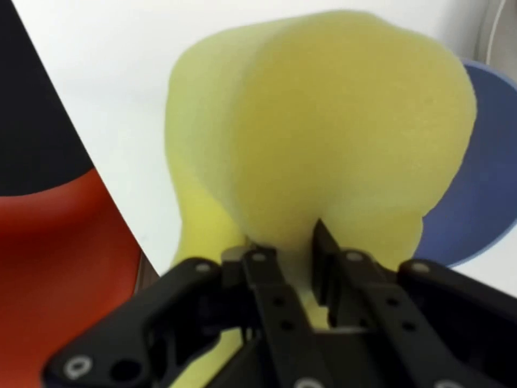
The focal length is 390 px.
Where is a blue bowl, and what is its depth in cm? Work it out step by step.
Location: (493, 172)
Endpoints: (466, 261), (512, 81)
Size in the image = sqrt((512 - 466)^2 + (261 - 81)^2) = 186 px
Real size ≈ 12.1 cm
Distance = focal length * real size / size in the image = 390 * 12.1 / 186 = 25.4 cm
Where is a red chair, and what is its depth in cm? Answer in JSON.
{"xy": [24, 285], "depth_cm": 59.1}
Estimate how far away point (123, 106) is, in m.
0.335
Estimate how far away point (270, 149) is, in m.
0.129
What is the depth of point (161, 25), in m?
0.304
